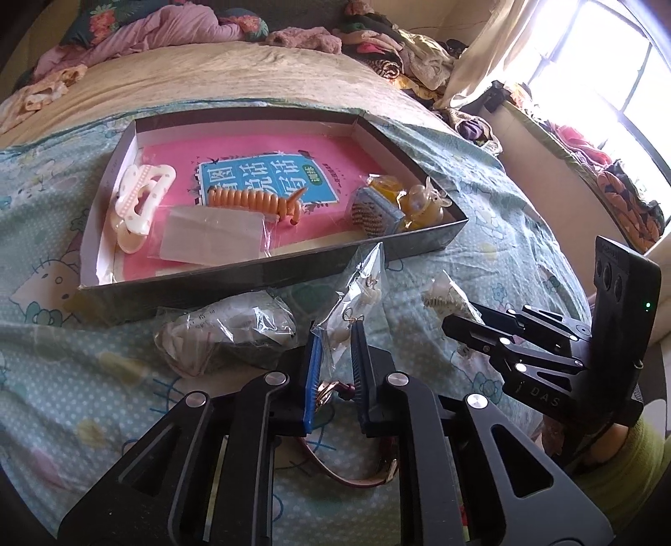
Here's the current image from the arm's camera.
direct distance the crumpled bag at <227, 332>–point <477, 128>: 67.6 in
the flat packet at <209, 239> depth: 5.8 in
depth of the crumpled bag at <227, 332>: 4.5 in
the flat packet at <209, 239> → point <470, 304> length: 7.5 in
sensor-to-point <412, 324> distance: 7.3 in
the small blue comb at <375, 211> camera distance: 7.7 in
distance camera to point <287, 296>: 6.4 in
